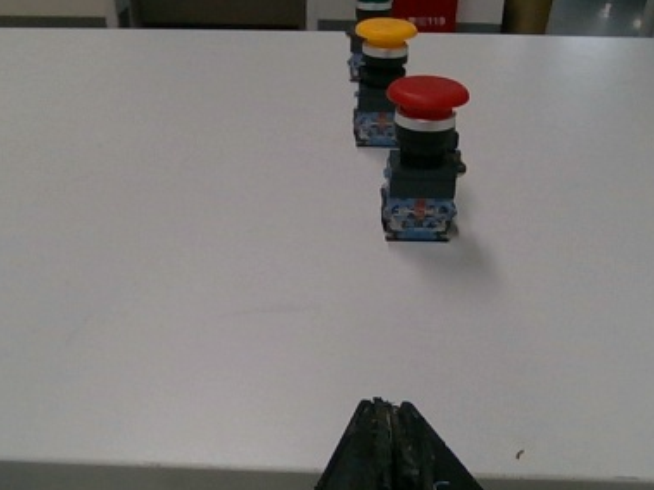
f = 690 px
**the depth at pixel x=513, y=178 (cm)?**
42.6 cm

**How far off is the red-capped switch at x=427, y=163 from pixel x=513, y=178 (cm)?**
11.5 cm

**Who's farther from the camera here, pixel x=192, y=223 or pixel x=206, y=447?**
pixel x=192, y=223

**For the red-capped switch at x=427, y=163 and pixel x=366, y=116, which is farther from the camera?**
pixel x=366, y=116

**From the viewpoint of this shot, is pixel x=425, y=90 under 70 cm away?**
yes

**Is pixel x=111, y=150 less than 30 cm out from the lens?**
no

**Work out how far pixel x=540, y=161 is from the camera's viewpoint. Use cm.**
45.2 cm

